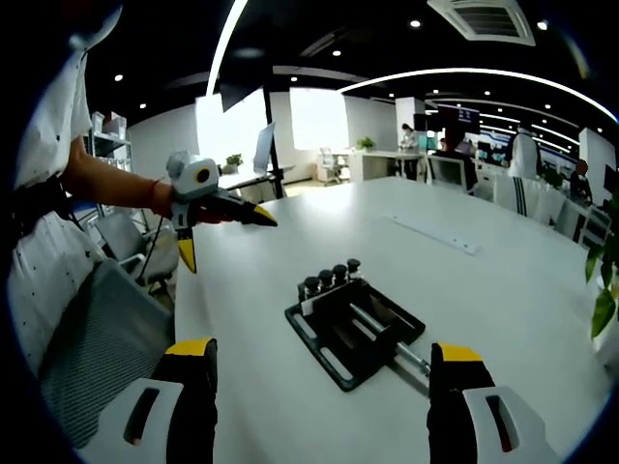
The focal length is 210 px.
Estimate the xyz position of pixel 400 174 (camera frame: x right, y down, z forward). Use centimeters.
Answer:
(169.0, -152.9, 384.5)

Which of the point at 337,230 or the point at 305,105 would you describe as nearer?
the point at 337,230

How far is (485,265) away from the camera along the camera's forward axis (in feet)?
1.093

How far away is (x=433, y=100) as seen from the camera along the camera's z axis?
4.305 metres

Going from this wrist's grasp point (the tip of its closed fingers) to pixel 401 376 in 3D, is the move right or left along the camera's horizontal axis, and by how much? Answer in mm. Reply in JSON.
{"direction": "right", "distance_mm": 87}

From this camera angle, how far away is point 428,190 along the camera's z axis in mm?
854

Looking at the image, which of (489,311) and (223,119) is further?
(223,119)

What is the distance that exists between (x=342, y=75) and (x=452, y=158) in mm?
3667

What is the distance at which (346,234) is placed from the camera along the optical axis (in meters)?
0.505

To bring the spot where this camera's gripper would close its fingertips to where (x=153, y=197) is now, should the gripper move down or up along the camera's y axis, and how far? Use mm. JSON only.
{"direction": "up", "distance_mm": 147}

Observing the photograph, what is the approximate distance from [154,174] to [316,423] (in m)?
4.545

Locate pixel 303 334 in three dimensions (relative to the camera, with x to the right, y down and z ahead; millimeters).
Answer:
(-21, 111, 246)

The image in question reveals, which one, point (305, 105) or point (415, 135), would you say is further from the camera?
point (305, 105)

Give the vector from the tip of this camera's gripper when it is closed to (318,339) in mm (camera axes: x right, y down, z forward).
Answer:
(-5, 53, 114)

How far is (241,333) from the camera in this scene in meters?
0.257

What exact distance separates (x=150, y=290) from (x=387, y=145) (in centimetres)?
666.6

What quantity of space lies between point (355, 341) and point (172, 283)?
176.9 cm

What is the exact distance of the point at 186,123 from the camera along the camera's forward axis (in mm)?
2874

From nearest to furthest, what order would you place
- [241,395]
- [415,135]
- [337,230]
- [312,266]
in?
[241,395] → [312,266] → [337,230] → [415,135]

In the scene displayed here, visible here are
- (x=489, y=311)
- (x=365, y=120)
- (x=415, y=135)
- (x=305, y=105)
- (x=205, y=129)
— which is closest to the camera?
(x=489, y=311)

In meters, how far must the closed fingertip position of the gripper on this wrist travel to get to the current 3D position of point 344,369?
0.109

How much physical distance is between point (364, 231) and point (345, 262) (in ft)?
0.493

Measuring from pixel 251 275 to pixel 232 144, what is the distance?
4213mm

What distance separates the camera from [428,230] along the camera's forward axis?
1.618ft

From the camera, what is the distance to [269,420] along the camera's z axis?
15.0 cm

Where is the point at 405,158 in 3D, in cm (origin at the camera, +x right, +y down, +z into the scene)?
(158.0, -165.1, 327.7)

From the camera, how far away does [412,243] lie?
443 mm
